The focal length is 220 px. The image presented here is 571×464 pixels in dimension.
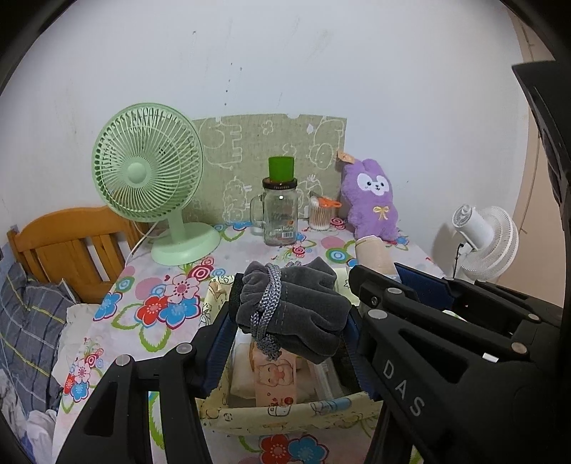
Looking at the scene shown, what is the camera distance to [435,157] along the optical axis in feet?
1.819

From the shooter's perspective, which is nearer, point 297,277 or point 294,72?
point 297,277

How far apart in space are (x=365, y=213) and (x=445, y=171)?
427 mm

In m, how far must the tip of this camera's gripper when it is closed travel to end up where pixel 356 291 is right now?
0.044

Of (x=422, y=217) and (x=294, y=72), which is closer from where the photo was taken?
(x=294, y=72)

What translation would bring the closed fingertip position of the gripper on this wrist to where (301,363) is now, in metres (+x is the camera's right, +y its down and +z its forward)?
(0.014, 0.080, 0.070)

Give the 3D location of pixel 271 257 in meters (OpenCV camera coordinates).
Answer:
(-0.033, 0.016, 0.445)

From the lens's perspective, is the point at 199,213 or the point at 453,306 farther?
the point at 199,213

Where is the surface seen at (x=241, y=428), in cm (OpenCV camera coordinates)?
(-3.4, 13.3, 12.1)

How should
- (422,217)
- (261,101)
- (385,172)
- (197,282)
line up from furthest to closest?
1. (422,217)
2. (385,172)
3. (261,101)
4. (197,282)

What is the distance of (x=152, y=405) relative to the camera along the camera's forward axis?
17.5 centimetres

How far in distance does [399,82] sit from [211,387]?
0.715 meters

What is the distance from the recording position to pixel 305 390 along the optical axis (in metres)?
0.188

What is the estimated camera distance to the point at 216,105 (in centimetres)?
42.0

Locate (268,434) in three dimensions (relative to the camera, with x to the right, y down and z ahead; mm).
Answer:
(-18, 172, 151)

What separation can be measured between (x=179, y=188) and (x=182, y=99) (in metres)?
0.280

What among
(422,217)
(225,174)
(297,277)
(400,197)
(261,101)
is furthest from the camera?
(422,217)

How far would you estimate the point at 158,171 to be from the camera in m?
0.283

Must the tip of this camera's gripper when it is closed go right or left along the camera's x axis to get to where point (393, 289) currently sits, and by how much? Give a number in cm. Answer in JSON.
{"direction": "right", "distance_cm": 4.9}

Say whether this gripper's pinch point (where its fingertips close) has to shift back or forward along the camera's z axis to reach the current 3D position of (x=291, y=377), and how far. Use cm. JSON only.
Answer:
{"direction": "forward", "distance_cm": 5.1}

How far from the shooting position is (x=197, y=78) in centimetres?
37.1

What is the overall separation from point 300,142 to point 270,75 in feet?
0.633

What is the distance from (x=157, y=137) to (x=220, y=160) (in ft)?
0.820

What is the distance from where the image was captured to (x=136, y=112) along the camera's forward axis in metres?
0.226

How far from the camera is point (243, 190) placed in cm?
54.8

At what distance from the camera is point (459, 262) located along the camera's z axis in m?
0.595

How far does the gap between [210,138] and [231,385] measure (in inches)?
20.05
